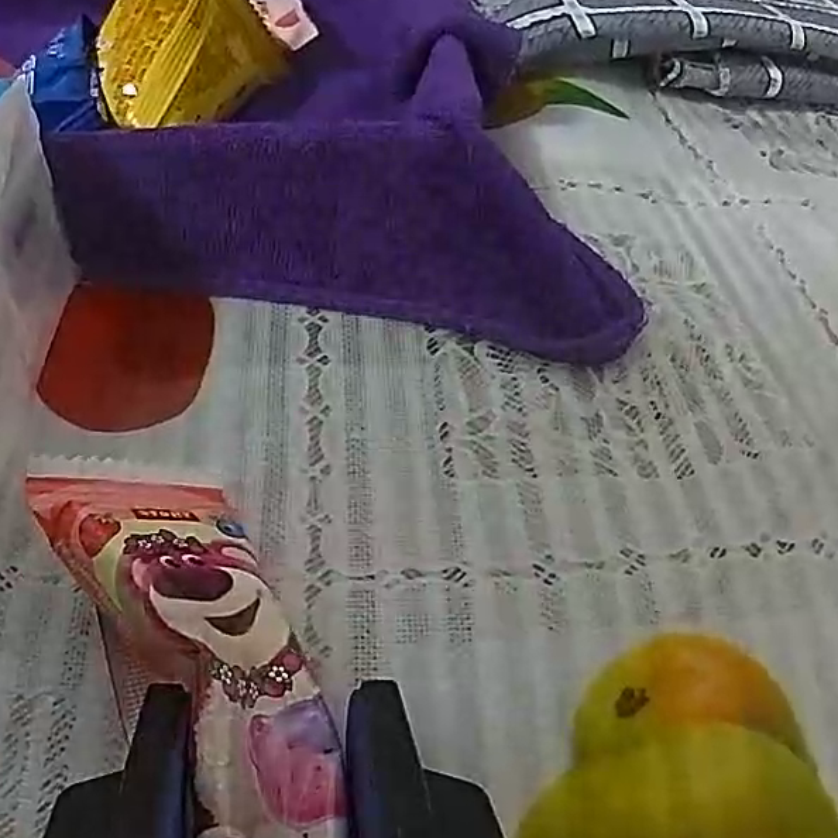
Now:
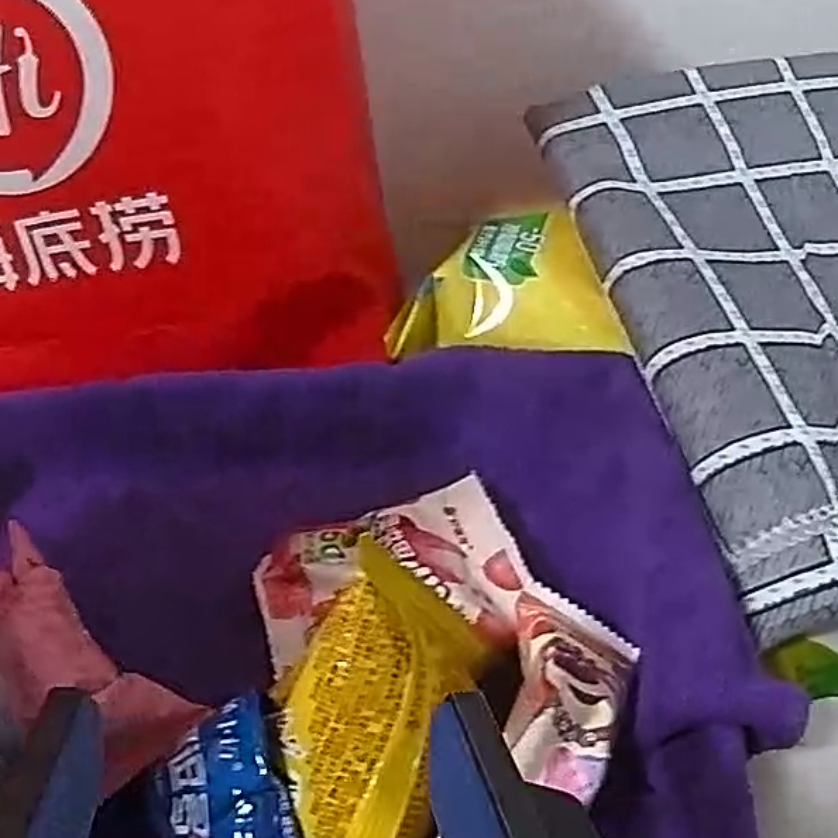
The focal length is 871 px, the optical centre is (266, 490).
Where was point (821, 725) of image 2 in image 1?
[562, 115]
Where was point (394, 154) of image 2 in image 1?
out of view
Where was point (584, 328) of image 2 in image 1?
out of view
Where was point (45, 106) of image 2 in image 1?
out of view
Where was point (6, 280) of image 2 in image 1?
out of view
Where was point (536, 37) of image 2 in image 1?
out of view
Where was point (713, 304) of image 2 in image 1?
out of view
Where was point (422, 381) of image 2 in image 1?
out of view
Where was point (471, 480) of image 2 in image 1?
out of view
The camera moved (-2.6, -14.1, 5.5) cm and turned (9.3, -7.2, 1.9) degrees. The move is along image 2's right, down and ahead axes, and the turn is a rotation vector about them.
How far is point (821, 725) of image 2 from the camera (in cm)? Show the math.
In image 1: (562, 115)
Lens distortion: too large to triangulate
Estimated depth ≈ 18.9 cm
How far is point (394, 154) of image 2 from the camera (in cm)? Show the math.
In image 1: out of view, so can't triangulate
Estimated depth ≈ 37.8 cm
